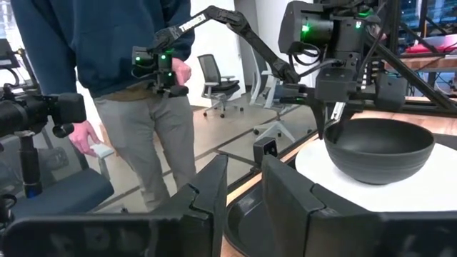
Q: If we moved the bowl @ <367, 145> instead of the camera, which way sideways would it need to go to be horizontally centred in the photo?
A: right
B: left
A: B
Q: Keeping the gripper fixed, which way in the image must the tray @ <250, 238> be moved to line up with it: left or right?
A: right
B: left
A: B
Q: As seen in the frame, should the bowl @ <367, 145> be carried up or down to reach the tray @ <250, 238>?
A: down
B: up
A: A
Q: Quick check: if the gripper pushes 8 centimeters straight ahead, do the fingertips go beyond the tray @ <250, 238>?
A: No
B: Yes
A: A
